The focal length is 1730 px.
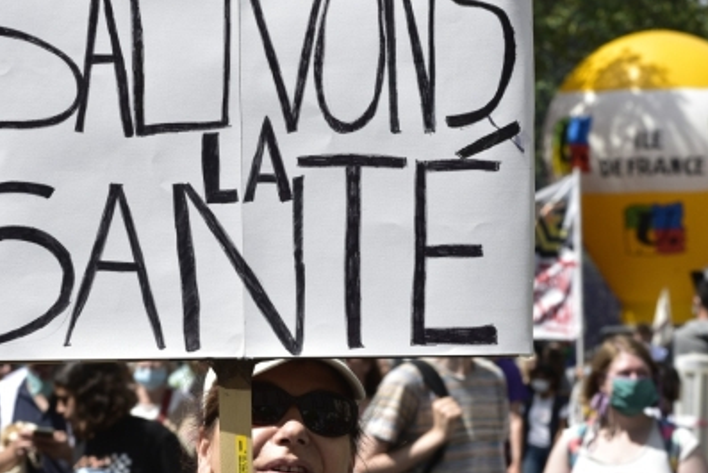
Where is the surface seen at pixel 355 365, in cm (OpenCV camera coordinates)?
(1, 58, 776)

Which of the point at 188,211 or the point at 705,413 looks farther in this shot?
the point at 705,413

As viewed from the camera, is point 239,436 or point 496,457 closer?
point 239,436

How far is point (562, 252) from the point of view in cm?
1497

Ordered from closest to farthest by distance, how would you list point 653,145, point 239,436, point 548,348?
1. point 239,436
2. point 548,348
3. point 653,145

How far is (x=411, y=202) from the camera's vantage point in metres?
2.93

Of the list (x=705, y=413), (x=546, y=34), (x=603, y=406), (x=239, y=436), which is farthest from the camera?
(x=546, y=34)

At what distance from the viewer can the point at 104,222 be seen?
2916 millimetres

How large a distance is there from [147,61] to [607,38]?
105 feet

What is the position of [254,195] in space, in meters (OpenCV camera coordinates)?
(-0.17, -0.07, 2.94)

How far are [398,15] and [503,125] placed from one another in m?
0.26

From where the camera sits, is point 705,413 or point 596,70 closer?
point 705,413

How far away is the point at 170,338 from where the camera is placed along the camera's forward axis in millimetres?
2922

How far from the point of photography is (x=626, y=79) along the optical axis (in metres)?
26.1

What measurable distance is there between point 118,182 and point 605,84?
78.0ft

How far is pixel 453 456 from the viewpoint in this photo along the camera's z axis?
21.9ft

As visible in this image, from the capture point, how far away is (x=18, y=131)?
293 cm

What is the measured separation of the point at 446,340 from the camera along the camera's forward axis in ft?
9.57

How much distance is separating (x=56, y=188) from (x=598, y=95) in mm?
23780

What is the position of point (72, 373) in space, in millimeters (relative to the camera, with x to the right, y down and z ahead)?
(-1038, 506, 6385)

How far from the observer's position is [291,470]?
2987mm

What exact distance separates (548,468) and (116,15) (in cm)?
395

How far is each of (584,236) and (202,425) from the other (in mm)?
24411
